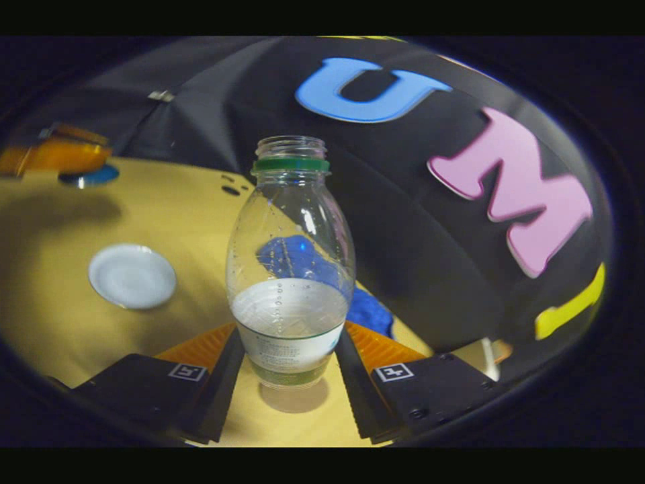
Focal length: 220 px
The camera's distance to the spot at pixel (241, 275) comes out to 9.0 cm.
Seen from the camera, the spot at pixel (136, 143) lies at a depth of 51.4 cm.
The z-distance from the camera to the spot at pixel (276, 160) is 8.5 cm.
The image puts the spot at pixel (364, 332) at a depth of 12.5 cm.
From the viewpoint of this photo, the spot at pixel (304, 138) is 8.8 cm away.
